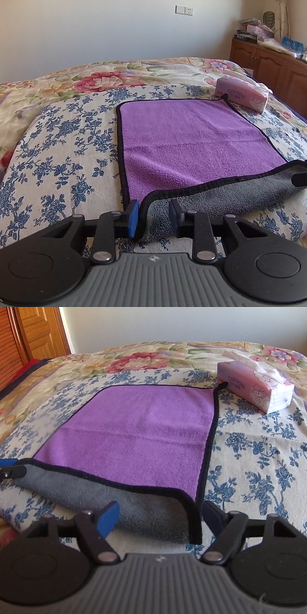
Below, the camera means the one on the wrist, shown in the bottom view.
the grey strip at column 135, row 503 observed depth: 174 mm.
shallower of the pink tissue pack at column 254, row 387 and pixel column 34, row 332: The pink tissue pack at column 254, row 387.
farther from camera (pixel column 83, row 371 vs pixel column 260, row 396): Pixel column 83, row 371.
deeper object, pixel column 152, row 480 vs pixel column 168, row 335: Pixel column 168, row 335.
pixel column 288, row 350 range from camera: 547 mm.
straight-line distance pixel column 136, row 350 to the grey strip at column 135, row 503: 778 mm.
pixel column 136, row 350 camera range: 720 mm.
